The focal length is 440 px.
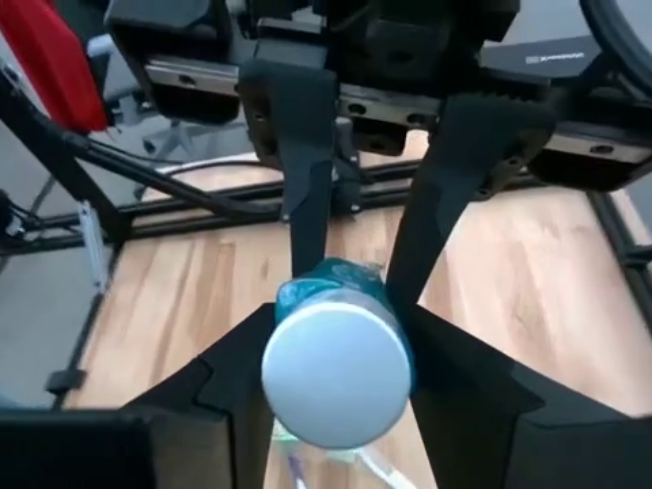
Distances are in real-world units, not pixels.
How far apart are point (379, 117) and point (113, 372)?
0.587 metres

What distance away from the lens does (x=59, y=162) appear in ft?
2.020

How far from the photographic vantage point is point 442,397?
0.081m

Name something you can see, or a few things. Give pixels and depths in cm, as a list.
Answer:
- cap (338,374): 6.5 cm

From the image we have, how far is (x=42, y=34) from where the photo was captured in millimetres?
1472

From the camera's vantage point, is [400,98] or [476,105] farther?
[400,98]

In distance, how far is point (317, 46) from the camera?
0.135 m

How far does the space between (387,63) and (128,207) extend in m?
0.730

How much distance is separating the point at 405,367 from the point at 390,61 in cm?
10.3

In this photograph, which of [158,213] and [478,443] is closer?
[478,443]

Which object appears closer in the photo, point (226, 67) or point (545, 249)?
point (226, 67)

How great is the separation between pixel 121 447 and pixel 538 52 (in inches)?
86.35

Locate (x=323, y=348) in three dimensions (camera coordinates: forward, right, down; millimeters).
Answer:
(66, 0, 15)

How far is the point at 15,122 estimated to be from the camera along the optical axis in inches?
22.00

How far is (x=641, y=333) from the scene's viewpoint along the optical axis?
49.1 centimetres

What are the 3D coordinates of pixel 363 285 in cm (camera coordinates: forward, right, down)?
(9.6, 0.8, 0.9)

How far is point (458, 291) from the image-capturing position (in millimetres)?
567

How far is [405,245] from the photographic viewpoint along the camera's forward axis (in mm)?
128
